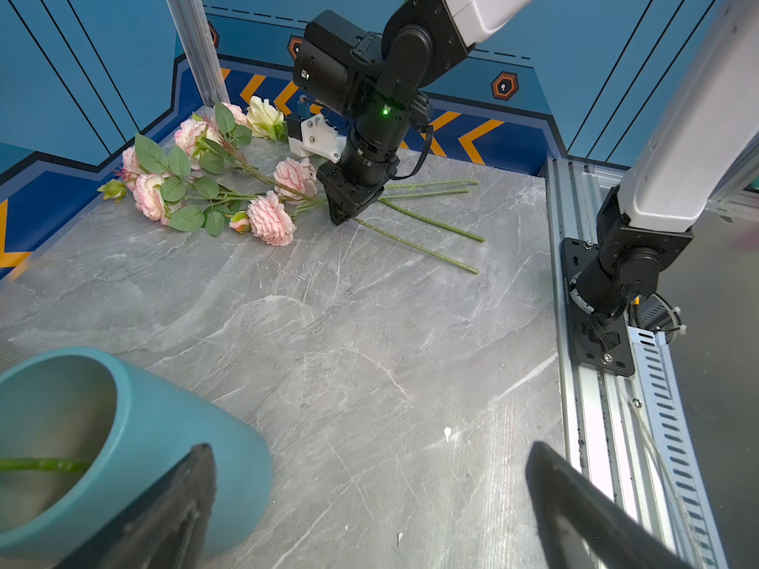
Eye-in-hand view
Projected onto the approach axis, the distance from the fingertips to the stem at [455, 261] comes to 36.7 centimetres.
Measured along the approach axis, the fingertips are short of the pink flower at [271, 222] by 36.4 centimetres.
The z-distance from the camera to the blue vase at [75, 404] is 16.2 centimetres.
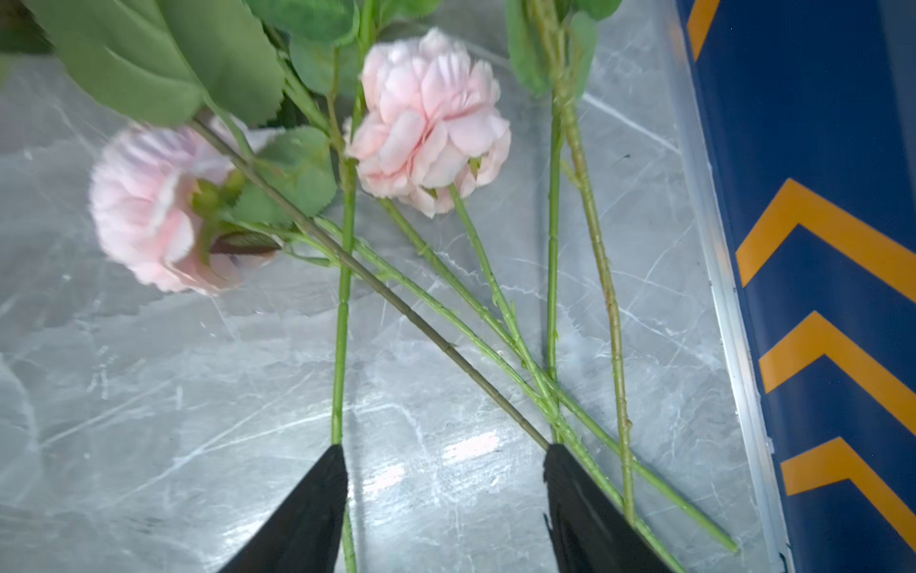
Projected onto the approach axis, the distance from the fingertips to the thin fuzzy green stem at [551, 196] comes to 11.6 centimetres.
